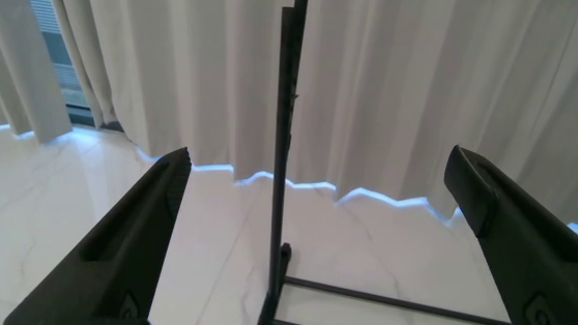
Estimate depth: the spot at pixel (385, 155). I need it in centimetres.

I'd estimate 127.9 cm.

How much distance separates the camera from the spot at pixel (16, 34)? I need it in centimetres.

Close to 127.2 cm.

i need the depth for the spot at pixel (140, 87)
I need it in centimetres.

130.1 cm or so.

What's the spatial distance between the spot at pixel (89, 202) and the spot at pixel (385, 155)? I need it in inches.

Looks like 43.3 in.

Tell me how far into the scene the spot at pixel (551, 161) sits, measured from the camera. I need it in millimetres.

That's 1161 mm.

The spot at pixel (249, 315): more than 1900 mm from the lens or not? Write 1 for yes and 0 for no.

0

